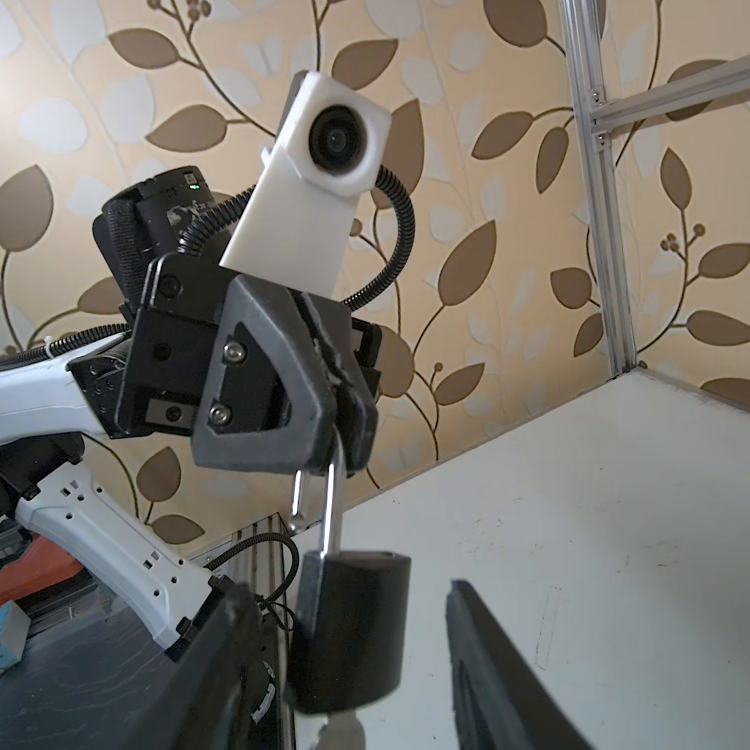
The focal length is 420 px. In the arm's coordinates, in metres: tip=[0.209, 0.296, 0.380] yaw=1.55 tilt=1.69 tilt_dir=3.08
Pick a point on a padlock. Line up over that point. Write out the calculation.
Padlock: pixel (347, 624)
Where the gripper would land: (347, 604)
Offset right in the picture ≈ 0.000 m
Offset up in the picture ≈ -0.005 m
Picture right, in the arm's axes = (cos(yaw), sin(yaw)) = (cos(1.55), sin(1.55)) = (0.021, 1.000)
Picture up, in the arm's axes = (-sin(yaw), cos(yaw)) = (-1.000, 0.021)
Move = offset right * picture right + offset up * picture up = 0.000 * (0.021, 1.000) + (-0.005) * (-1.000, 0.021) = (0.005, 0.000) m
Target = tip + move = (0.209, 0.296) + (0.005, 0.000) = (0.214, 0.296) m
Distance to move = sqrt(0.005^2 + 0.000^2) = 0.005 m
Lined up before the move (within 0.02 m)? 0.005 < 0.02, so yes
